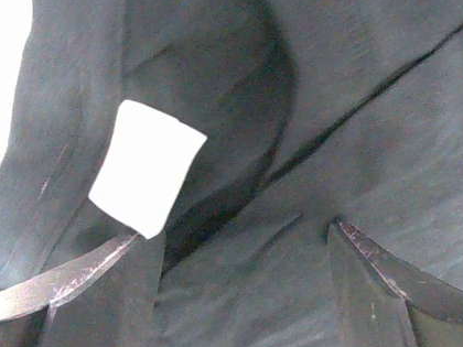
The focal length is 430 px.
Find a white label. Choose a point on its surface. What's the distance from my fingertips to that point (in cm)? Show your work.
Where the fingertips would meet: at (243, 229), depth ≈ 14.9 cm
White label: at (146, 169), depth ≈ 13.0 cm
Forward = object depth − fingertip depth = 13.0 − 14.9 = -1.9 cm
Right of the fingertips ≈ -2.9 cm
Down from the fingertips ≈ -2.0 cm
Distance = √(forward² + right² + down²) = √((-1.9)² + (-2.9)² + (-2.0)²) = 4.0 cm
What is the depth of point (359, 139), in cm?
13.2
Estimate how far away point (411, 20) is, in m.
0.12
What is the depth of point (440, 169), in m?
0.14
